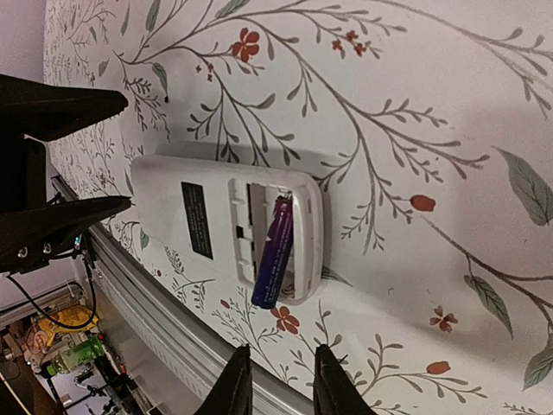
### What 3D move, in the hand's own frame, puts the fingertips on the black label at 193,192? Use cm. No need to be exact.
It's 4 centimeters left, 4 centimeters up and 6 centimeters forward.

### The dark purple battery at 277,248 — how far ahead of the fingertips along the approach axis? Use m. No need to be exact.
About 0.03 meters.

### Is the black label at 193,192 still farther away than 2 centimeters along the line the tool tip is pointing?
yes

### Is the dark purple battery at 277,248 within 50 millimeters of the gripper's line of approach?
yes

